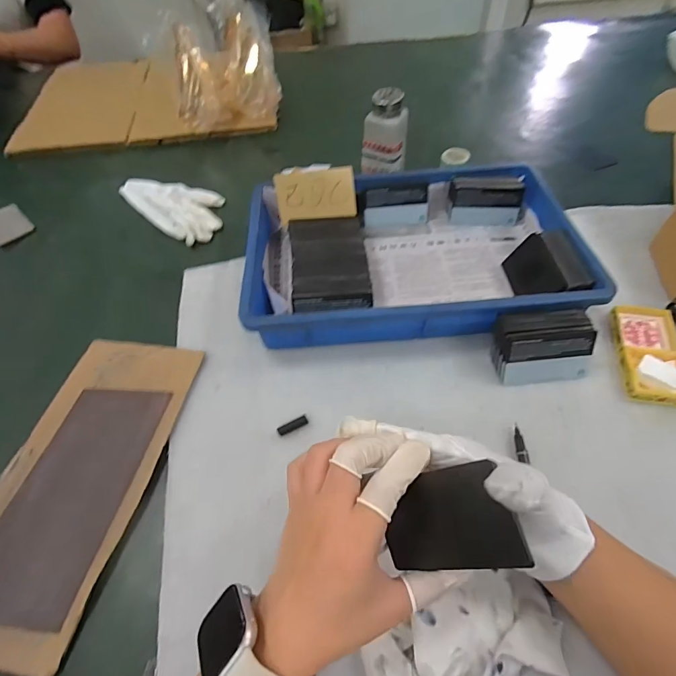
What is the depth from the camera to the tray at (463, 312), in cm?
47.5
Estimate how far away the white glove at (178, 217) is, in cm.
60.0
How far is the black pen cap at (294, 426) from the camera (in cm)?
37.9
